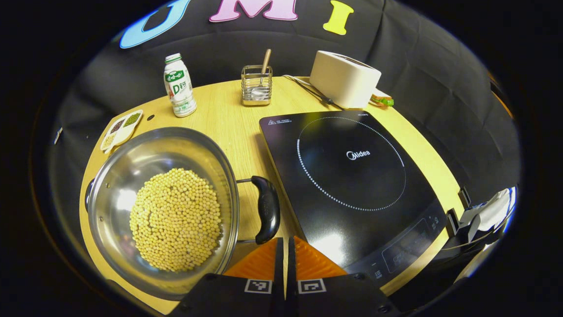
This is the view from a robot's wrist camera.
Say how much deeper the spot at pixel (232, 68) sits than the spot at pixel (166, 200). about 34.7 cm
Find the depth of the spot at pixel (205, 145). about 19.7 cm
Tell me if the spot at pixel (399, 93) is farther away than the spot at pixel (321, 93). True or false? true
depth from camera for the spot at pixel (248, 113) about 36.9 cm
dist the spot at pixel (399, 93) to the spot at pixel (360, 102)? about 54.4 cm
